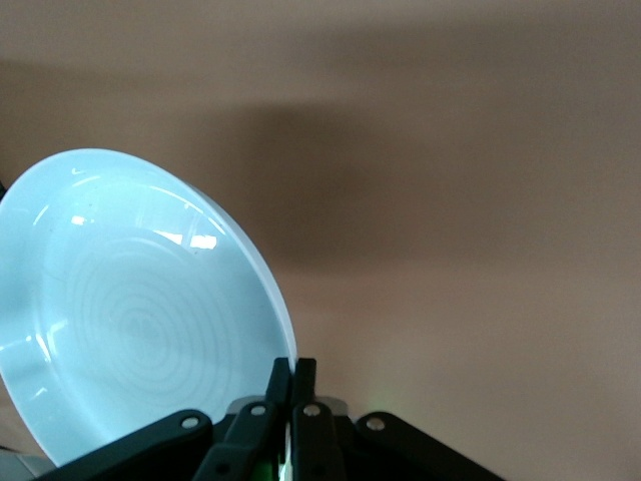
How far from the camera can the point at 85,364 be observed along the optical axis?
0.687ft

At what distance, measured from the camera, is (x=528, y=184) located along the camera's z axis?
37.9 centimetres

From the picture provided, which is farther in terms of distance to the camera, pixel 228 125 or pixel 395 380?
pixel 395 380

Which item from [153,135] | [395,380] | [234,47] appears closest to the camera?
[234,47]

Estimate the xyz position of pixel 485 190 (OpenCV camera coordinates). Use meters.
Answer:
(0.163, -0.051, 0.387)

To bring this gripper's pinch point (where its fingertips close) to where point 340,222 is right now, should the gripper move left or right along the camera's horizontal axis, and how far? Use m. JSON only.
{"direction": "right", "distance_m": 0.029}

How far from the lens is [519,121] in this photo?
34.6 centimetres

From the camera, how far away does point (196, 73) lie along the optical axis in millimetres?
354

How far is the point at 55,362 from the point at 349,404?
0.488 metres

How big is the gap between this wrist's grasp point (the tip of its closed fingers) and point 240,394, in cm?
3.2

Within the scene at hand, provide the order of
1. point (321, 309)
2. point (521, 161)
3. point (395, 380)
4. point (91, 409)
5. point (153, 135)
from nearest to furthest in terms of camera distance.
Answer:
point (91, 409) < point (521, 161) < point (153, 135) < point (321, 309) < point (395, 380)

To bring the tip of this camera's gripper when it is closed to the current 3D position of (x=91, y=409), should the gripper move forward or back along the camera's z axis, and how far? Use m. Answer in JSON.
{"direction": "forward", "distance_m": 0.051}

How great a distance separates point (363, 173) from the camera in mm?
392

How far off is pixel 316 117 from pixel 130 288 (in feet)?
0.796

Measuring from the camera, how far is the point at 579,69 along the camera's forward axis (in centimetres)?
31.8

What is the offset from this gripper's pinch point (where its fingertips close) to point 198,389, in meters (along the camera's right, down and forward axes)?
(-0.050, 0.012, 0.024)

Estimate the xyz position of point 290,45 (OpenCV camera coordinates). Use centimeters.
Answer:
(-2.8, -16.9, 33.1)

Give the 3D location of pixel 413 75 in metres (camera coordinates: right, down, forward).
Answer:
(0.078, -0.144, 0.334)

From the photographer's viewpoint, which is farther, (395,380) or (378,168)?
(395,380)

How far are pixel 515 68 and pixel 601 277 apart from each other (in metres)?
0.261

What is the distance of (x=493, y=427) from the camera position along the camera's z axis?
24.14 inches

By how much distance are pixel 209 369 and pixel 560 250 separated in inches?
15.42

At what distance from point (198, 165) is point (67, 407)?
10.20 inches

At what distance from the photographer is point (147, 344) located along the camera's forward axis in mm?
192

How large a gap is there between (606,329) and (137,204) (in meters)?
0.540

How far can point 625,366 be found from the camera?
1.654 feet
